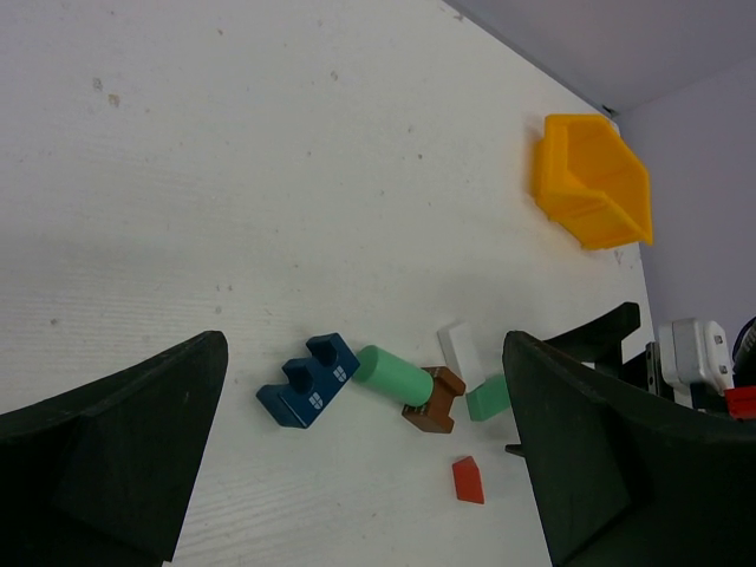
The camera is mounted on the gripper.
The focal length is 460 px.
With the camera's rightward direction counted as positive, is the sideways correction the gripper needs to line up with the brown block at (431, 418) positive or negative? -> Positive
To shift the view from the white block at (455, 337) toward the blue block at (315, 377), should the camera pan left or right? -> Left
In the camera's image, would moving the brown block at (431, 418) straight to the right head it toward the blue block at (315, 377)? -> No
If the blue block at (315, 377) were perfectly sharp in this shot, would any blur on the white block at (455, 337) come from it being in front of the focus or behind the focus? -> Behind the focus
